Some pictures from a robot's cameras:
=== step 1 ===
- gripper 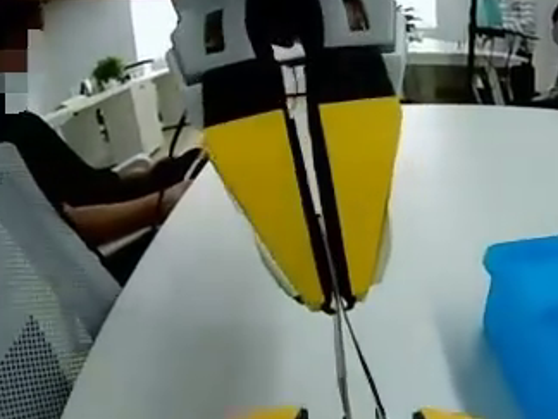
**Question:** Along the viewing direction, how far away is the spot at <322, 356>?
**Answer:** 19 centimetres

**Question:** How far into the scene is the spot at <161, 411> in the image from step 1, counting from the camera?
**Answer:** 17 centimetres

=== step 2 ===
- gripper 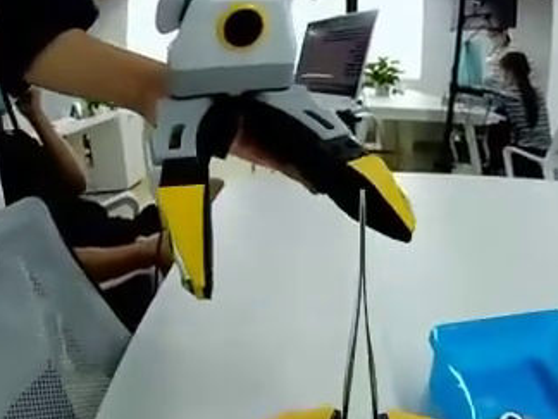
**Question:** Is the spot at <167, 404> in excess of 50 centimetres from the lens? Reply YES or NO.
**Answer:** NO

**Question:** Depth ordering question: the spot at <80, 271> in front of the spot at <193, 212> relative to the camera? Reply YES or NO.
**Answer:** NO

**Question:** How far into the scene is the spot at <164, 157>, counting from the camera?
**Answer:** 17 centimetres

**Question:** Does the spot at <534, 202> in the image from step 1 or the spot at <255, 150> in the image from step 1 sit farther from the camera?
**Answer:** the spot at <534, 202> in the image from step 1

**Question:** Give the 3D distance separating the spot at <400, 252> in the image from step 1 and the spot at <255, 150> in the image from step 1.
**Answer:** 20 centimetres

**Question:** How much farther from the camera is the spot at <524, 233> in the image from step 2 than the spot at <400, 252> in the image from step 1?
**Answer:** 19 centimetres

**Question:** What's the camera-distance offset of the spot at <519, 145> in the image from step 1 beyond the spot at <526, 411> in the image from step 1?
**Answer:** 30 centimetres

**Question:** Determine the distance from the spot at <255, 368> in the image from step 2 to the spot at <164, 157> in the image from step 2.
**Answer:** 18 centimetres

